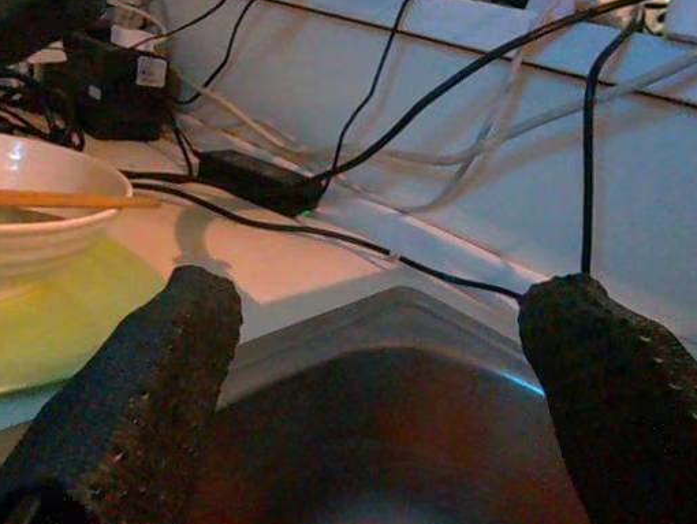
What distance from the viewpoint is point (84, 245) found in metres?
0.293

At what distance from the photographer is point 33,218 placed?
28.4 centimetres

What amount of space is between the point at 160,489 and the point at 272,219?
0.484 metres

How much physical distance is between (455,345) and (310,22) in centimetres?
35.2

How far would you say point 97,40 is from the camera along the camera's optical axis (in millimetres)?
627

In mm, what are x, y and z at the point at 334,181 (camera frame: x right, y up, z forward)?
(-15, 83, 562)

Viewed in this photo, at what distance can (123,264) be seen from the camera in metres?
0.359

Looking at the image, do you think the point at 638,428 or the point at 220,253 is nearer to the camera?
the point at 638,428

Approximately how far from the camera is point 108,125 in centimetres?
63.3

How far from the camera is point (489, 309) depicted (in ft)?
1.522

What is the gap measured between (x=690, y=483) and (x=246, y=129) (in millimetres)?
620

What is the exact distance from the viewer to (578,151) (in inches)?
15.97

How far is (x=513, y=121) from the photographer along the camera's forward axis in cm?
42.8

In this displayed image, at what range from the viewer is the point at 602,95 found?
0.350 meters

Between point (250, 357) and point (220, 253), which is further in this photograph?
point (220, 253)

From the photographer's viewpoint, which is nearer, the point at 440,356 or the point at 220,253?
the point at 440,356

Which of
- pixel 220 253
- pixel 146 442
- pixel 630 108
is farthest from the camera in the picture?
pixel 220 253

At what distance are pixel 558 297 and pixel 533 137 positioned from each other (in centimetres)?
36.2

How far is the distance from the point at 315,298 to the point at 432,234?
145 mm

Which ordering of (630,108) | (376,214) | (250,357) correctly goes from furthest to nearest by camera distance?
(376,214)
(630,108)
(250,357)

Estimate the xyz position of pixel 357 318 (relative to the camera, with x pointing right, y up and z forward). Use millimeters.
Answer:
(6, -41, 408)

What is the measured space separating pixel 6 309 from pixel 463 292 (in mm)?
343

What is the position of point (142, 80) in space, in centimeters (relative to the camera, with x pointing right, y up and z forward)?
(-24.6, 21.7, 64.4)
